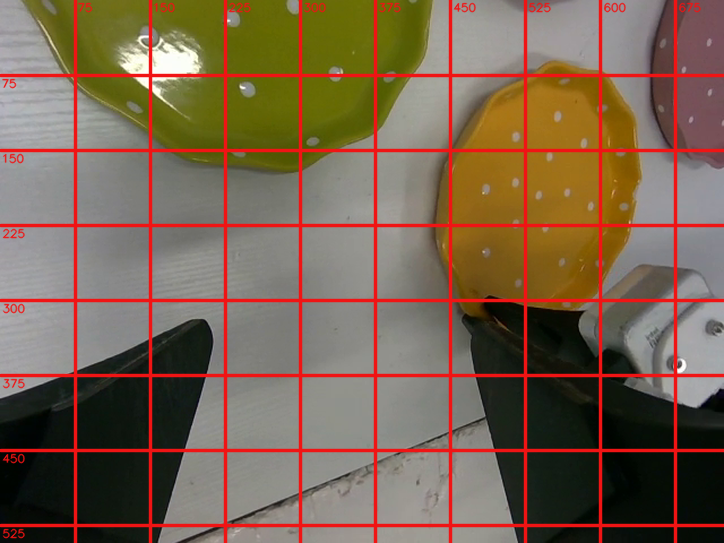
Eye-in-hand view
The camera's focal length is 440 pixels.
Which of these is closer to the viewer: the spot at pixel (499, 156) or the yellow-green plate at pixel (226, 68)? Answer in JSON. {"result": "yellow-green plate at pixel (226, 68)"}
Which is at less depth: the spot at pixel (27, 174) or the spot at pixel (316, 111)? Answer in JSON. {"result": "spot at pixel (27, 174)"}
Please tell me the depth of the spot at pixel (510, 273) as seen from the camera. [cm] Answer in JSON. {"result_cm": 33.3}
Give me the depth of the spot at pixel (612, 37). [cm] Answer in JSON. {"result_cm": 32.3}
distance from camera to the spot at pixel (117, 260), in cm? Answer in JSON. {"result_cm": 21.9}
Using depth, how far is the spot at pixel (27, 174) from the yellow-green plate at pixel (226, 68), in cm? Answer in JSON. {"result_cm": 10.1}
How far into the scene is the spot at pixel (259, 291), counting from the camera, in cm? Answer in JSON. {"result_cm": 25.7}
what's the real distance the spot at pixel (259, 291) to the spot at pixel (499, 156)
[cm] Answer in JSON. {"result_cm": 18.2}
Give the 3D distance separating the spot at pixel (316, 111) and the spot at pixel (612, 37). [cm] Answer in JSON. {"result_cm": 24.5}
